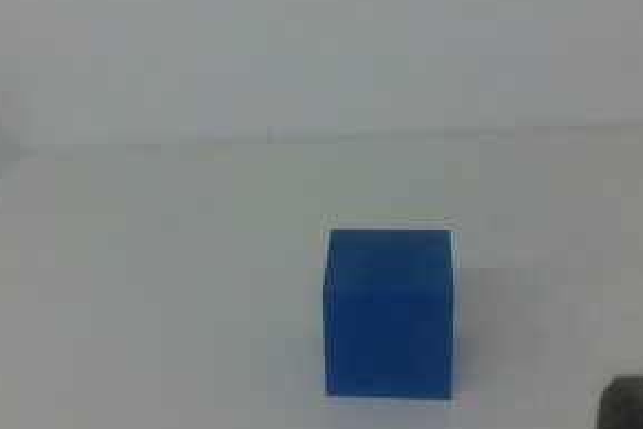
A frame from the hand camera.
Query: open gripper how much for the blue cube?
Result: 4.9 cm
Query: How far does the camera sit from the blue cube?
Result: 38.6 cm
